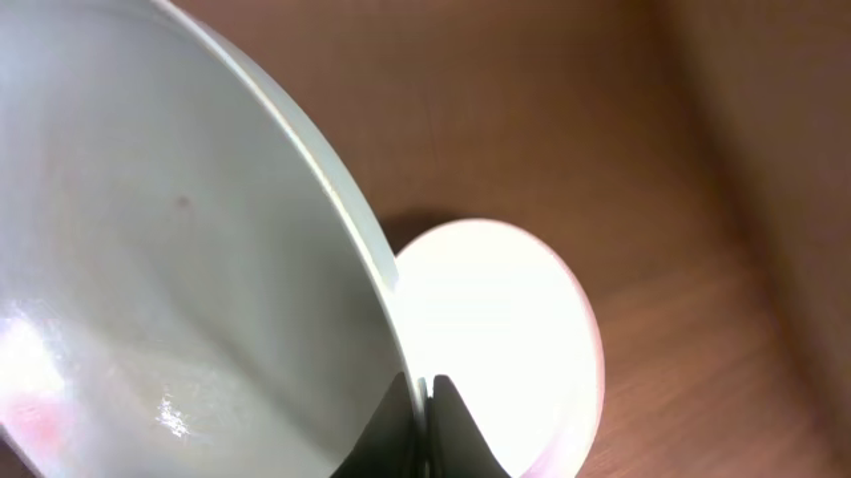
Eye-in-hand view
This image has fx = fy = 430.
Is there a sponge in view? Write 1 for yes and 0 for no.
0

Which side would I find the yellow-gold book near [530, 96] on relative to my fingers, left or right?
not visible

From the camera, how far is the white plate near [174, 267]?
approximately 11.8 cm

